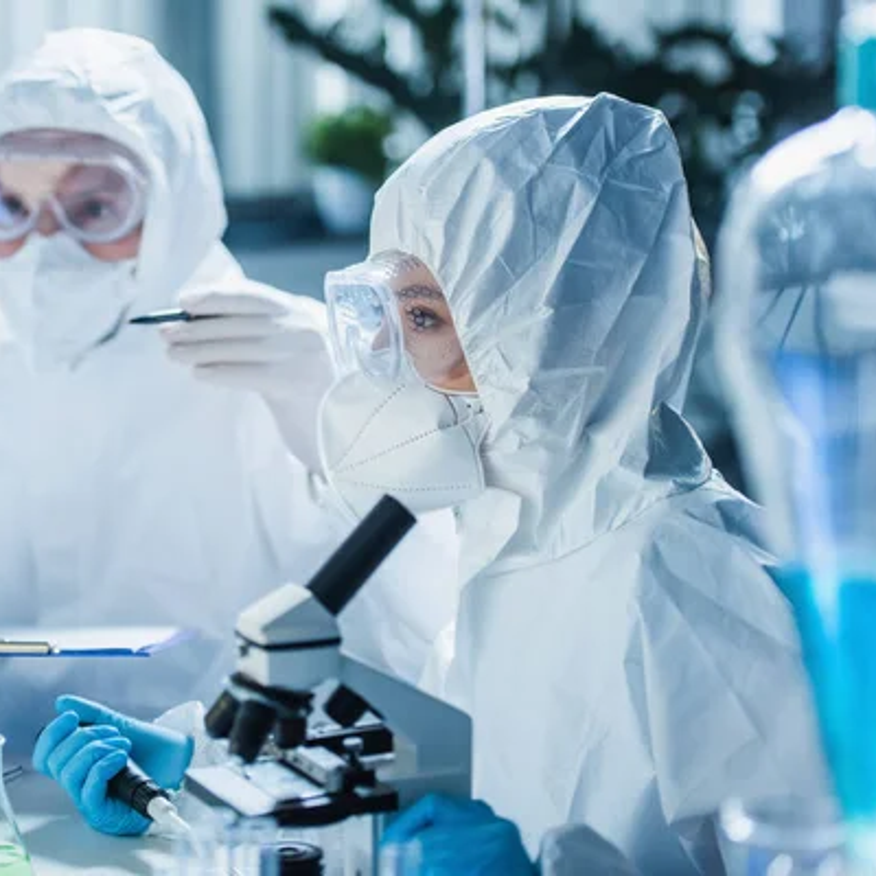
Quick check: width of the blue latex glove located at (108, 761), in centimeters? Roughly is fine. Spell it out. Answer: Ten centimetres.
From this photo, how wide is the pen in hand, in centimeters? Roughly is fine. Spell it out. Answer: One centimetre.
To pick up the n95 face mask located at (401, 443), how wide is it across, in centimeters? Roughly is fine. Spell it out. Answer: Ten centimetres.
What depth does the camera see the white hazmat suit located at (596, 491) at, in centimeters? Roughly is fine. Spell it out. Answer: One hundred ninety centimetres.
